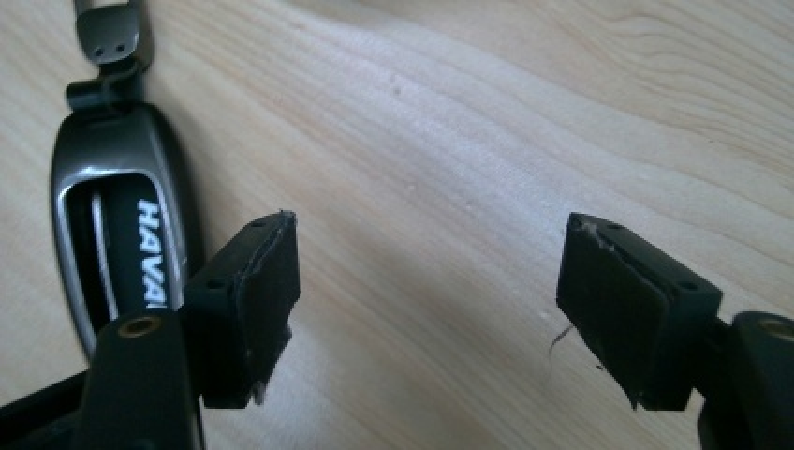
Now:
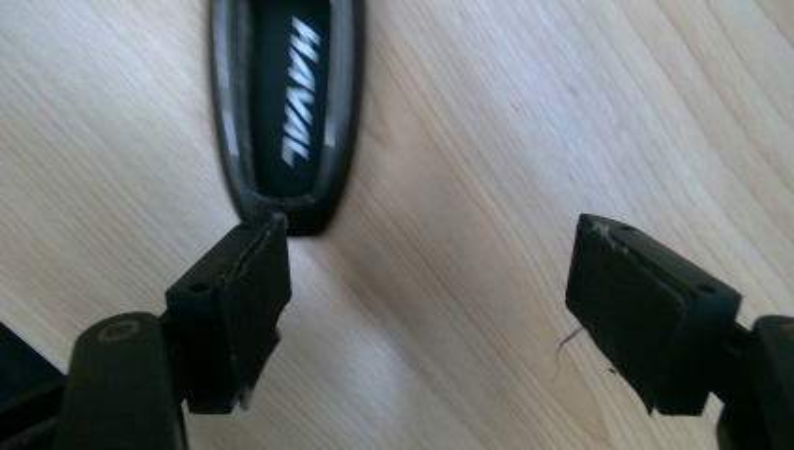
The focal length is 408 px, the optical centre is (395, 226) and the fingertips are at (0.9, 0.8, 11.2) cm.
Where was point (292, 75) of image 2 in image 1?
[143, 249]
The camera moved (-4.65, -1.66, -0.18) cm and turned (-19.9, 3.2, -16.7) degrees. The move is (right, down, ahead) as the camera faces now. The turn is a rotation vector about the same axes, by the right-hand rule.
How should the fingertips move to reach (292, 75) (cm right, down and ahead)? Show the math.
In image 1: (143, 249)
Lens distortion: small
Without the rotation = (143, 249) rotated by (19.9, -3.2, 16.7) degrees = (116, 16)
Disparity in x = 116 - 292 = -176 px
Pixels from centre = 116 - 395 = -279 px
Depth = (focal length * move right - pixels from centre * move ahead) / disparity = (408 * (-4.65) - (-279) * (-0.18)) / (-176) = (-1897.2 - 50.22) / (-176) = -1947.42 / (-176) = 11.1 cm
Right of the camera = (x - centre x) * depth / focal length = (292 - 395) * 11.1 / 408 = -2.8 cm
Down from the camera = (y - centre y) * depth / focal length = (75 - 226) * 11.1 / 408 = -4.1 cm
Offset = (right, down, depth) - fingertips = (-2.8, -4.1, 11.1) - (0.9, 0.8, 11.2) = (-3.7, -4.9, -0.1) cm
Would closing now pinch that exact spot? no
